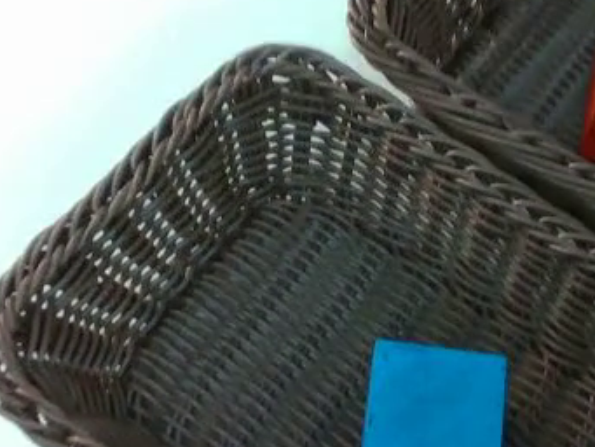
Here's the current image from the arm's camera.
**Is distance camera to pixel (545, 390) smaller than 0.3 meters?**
no

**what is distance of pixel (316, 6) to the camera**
0.542 meters

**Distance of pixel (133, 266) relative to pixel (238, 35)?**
0.151 meters

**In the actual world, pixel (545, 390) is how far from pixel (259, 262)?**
0.132 meters

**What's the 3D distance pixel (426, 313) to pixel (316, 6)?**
0.180 meters

